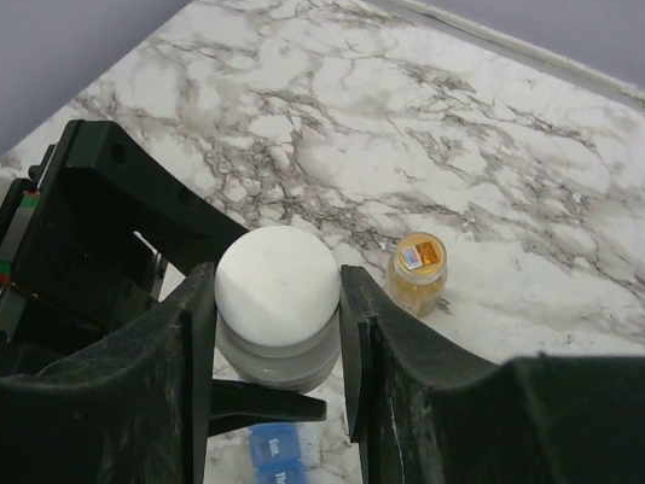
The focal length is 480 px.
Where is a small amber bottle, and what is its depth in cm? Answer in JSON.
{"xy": [417, 273], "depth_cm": 36.1}
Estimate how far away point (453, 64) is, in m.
0.590
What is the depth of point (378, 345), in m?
0.086
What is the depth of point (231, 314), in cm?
13.6
